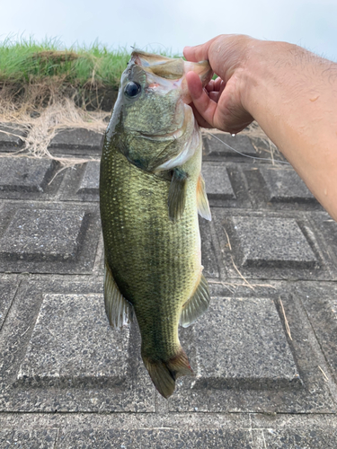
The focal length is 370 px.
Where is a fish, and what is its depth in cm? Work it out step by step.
Pixel: (154, 212)
Endpoints: (148, 53), (162, 395)
Size in pixels = sqrt((162 - 148)**2 + (395 - 53)**2) = 342 px
Real size ~ 35.0 cm
Distance from the camera = focal length * real size / size in pixels = 370 * 35.0 / 342 = 37.9 cm
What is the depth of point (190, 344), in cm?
52.2
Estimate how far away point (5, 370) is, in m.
0.489
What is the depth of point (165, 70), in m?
0.372
